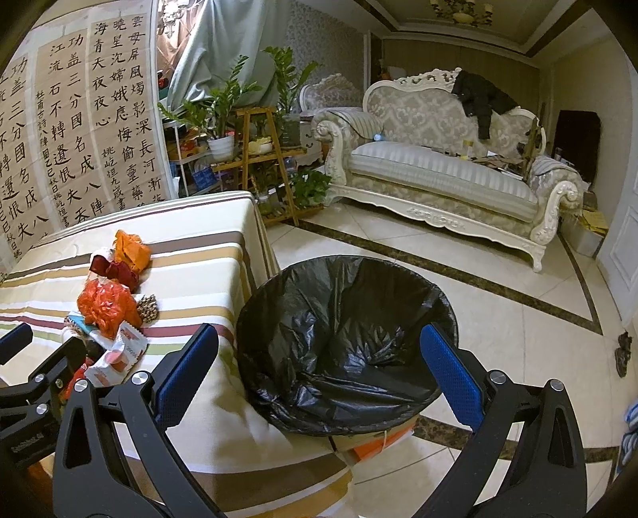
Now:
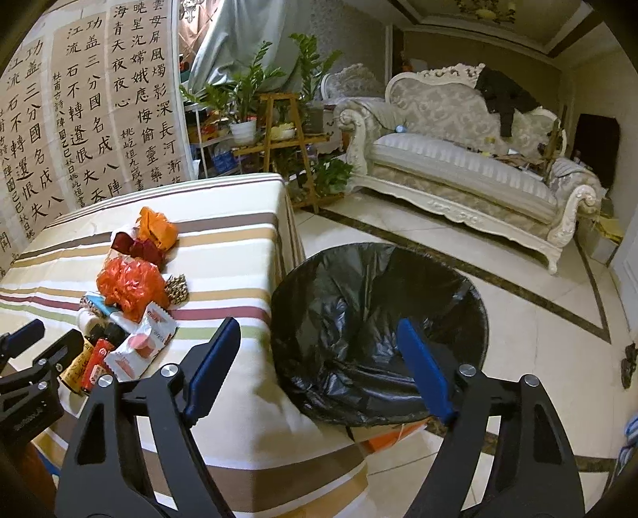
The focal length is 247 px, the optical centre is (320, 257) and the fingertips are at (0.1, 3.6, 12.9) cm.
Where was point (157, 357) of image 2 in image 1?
[131, 371]
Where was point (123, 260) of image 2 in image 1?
[100, 282]
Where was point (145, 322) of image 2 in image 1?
[119, 339]
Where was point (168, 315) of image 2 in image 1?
[139, 333]
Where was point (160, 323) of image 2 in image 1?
[132, 340]
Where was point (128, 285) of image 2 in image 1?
[103, 305]
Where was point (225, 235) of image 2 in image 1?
[193, 255]
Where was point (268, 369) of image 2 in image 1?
[231, 381]
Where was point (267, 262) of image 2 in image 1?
[229, 281]
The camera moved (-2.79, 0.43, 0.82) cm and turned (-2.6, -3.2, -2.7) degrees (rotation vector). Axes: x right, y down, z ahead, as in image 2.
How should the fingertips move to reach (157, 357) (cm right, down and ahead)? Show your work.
In image 1: (131, 371)
Lens distortion: too large to triangulate
Estimated depth ≈ 15.1 cm
Right of the camera ≈ -12.8 cm
Down from the camera ≈ 7.9 cm
From the fingertips = (right, down, depth) − fingertips = (-12.8, 7.9, 15.1) − (0.1, 3.6, 12.9) = (-12.9, 4.3, 2.2) cm
Is that point where the fingertips would close? no
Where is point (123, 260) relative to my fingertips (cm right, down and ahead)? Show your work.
In image 1: (100, 282)
Lens distortion: too large to triangulate
Estimated depth ≈ 17.1 cm
Right of the camera ≈ -17.8 cm
Down from the camera ≈ 0.3 cm
From the fingertips = (right, down, depth) − fingertips = (-17.8, 0.3, 17.1) − (0.1, 3.6, 12.9) = (-17.9, -3.3, 4.2) cm
Is that point where the fingertips would close? no
